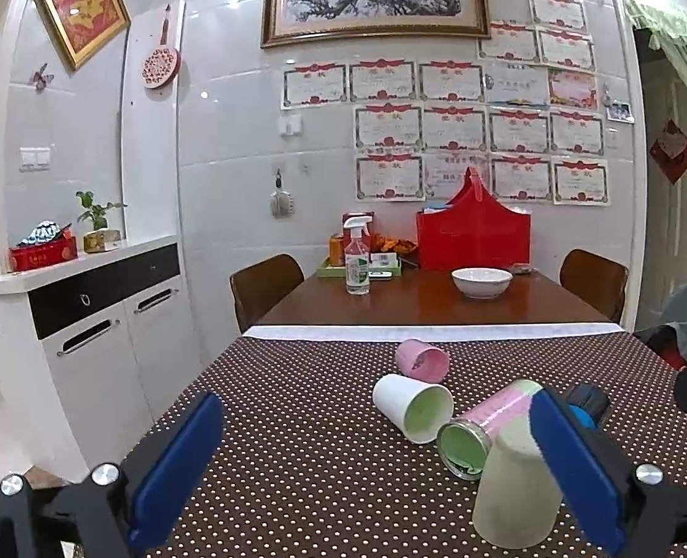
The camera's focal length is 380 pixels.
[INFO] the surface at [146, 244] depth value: 1.45 meters
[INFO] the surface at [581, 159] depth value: 1.35 meters
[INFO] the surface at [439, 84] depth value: 1.38 meters
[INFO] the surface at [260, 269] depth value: 1.19 meters
